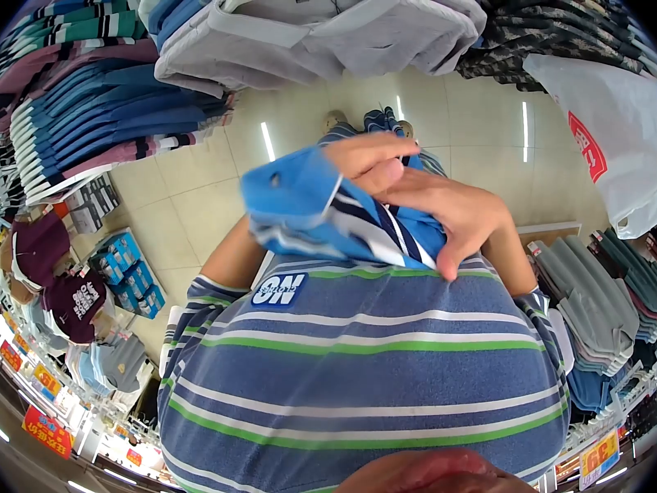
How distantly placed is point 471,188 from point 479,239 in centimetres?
6.4

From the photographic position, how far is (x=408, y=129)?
1148 millimetres

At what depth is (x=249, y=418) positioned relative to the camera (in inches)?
5.61

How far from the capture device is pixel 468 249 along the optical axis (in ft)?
0.691

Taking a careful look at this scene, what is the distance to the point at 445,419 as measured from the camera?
129 millimetres

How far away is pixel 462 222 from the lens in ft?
0.719

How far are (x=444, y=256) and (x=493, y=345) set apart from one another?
8.8 cm

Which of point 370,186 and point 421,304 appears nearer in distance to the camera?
point 421,304

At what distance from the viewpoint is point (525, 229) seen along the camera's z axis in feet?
4.181

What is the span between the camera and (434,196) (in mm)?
235

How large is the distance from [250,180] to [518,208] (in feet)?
5.324

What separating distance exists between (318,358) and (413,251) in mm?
116

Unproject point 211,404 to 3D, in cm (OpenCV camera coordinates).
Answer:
(-9.2, 12.4, 15.4)

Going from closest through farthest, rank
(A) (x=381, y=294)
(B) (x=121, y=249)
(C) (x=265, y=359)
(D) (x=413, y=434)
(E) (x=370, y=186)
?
(D) (x=413, y=434), (C) (x=265, y=359), (A) (x=381, y=294), (E) (x=370, y=186), (B) (x=121, y=249)

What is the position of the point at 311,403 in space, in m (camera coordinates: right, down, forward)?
(-0.011, 0.104, 0.144)

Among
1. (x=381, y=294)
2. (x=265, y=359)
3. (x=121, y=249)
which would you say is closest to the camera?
(x=265, y=359)

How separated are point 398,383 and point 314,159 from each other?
0.614 ft

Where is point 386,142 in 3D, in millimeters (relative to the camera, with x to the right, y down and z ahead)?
(61, -110, 246)

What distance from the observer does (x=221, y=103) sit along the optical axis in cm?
79.1

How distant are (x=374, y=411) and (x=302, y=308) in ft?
0.318

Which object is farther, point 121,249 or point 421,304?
point 121,249

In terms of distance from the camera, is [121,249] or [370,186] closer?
[370,186]

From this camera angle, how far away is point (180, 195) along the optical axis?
4.924 feet
